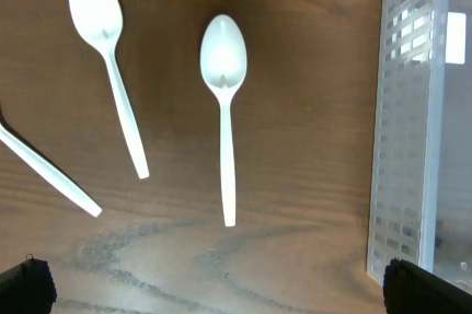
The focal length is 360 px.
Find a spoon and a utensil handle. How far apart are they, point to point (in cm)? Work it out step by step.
Spoon: at (222, 56), depth ≈ 28.4 cm
Utensil handle: at (49, 173), depth ≈ 28.0 cm
Gap in the image plane ≈ 16.6 cm
Depth gap = 28.4 − 28.0 = 0.4 cm
Distance = √(gap in the image plane² + depth gap²) = √(16.6² + 0.4²) = 16.6 cm
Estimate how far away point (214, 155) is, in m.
0.295
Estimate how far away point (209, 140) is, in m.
0.295
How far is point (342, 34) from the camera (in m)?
0.307
